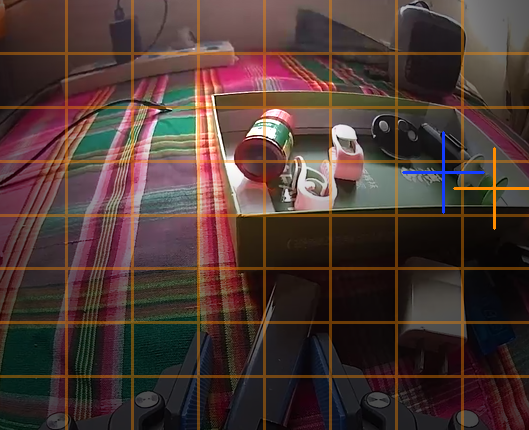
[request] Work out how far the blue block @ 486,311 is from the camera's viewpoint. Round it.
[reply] 12 cm
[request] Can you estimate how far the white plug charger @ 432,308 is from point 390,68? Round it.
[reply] 38 cm
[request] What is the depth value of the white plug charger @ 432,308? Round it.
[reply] 12 cm
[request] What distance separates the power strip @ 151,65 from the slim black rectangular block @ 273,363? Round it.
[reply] 41 cm
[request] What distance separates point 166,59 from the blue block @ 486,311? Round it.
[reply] 44 cm
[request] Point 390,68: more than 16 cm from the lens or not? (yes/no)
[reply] yes
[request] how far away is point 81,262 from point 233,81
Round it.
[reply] 28 cm
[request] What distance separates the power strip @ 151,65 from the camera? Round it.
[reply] 38 cm
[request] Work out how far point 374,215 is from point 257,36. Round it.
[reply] 48 cm
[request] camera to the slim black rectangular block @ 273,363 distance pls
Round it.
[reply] 10 cm
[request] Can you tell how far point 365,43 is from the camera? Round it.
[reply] 46 cm
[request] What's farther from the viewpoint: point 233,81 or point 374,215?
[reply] point 233,81
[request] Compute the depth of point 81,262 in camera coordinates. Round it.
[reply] 15 cm
